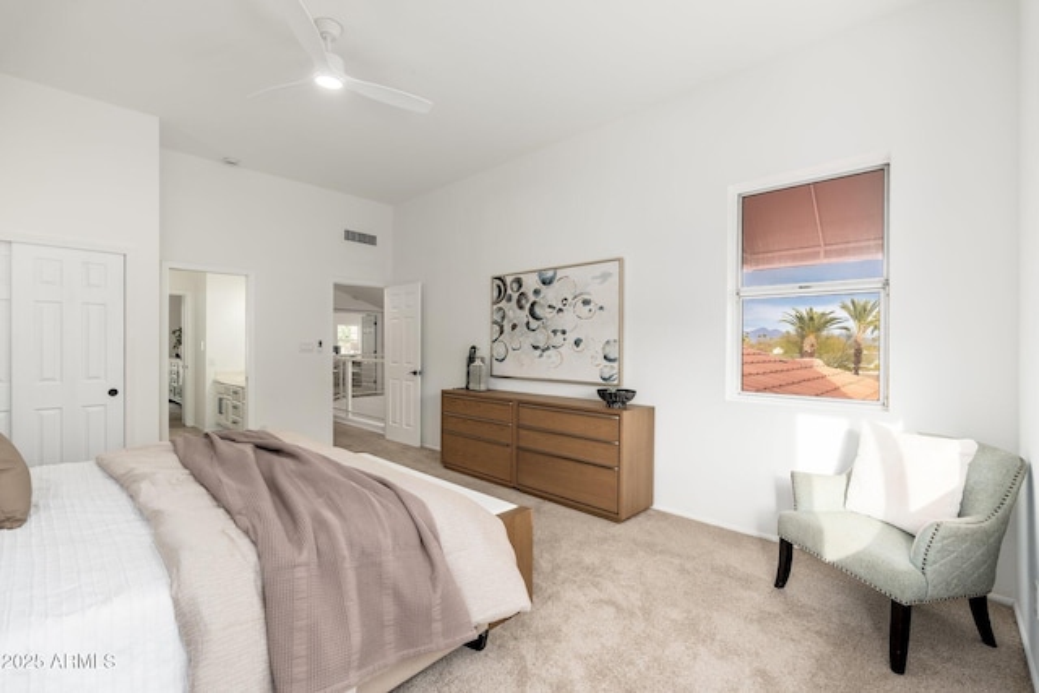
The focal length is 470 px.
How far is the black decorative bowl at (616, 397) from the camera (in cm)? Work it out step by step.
Endpoints: (596, 391), (636, 394)
Real span ≈ 29.0 cm
Span in pixels = sqrt((636 - 596)^2 + (394 - 391)^2) = 40 px
Depth = focal length * real span / span in pixels = 470 * 29.0 / 40 = 340.8 cm
